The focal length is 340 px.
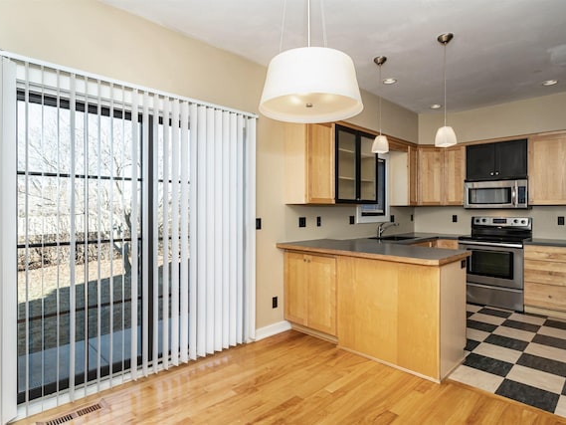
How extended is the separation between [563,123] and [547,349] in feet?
9.22

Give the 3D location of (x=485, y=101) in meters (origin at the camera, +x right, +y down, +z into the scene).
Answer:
(2.69, -1.47, 4.46)

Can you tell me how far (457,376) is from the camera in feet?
8.23

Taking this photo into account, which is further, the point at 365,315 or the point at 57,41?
the point at 365,315

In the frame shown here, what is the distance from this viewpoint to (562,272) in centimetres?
373

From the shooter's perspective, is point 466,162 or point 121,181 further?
point 466,162

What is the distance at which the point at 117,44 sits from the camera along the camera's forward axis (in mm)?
2412

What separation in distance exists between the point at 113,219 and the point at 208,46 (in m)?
1.67

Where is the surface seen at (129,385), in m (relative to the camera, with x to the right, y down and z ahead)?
(-1.08, 1.22, 2.41)

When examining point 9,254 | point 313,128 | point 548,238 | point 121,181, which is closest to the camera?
point 9,254

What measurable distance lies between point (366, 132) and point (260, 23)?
6.13ft

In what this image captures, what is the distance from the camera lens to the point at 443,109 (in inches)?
195

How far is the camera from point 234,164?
300 centimetres

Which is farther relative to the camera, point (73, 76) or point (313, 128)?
point (313, 128)

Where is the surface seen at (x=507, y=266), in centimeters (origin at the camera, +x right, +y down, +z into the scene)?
(274, 65, 410)

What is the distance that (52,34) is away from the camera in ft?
7.04

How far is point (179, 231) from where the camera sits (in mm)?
2673

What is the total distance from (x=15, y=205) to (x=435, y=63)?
3.60 metres

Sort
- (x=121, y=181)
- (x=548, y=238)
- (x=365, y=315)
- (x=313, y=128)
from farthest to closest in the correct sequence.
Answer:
1. (x=548, y=238)
2. (x=313, y=128)
3. (x=365, y=315)
4. (x=121, y=181)

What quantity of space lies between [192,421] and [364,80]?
3.54 metres

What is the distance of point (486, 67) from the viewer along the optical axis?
3.38 m

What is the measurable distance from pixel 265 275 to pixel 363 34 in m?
2.30

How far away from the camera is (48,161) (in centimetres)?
209
